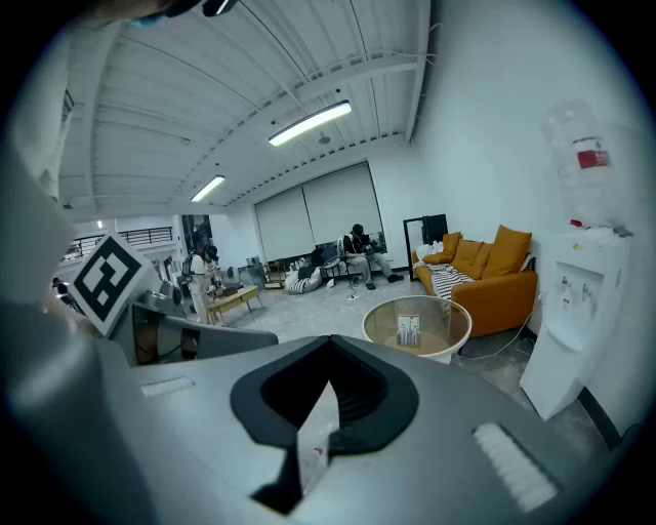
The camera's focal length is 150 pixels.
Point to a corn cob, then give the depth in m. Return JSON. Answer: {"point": null, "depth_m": null}
